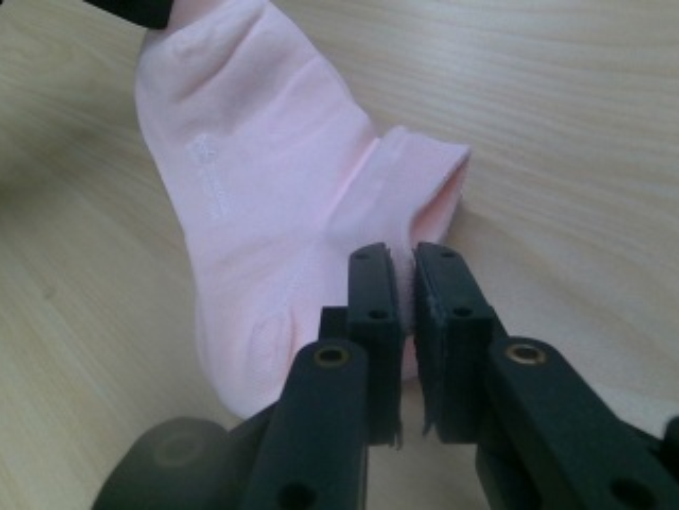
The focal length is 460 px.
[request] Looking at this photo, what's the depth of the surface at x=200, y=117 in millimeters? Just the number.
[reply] 198
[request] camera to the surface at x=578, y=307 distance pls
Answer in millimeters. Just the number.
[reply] 124
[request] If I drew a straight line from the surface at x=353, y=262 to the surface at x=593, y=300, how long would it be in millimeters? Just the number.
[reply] 74
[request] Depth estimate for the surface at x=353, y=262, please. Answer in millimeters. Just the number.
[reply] 96
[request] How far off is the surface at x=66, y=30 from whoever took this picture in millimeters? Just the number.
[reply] 340
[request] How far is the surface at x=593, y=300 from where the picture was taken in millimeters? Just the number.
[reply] 124
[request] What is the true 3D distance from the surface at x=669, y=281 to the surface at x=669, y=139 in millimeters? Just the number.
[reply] 54
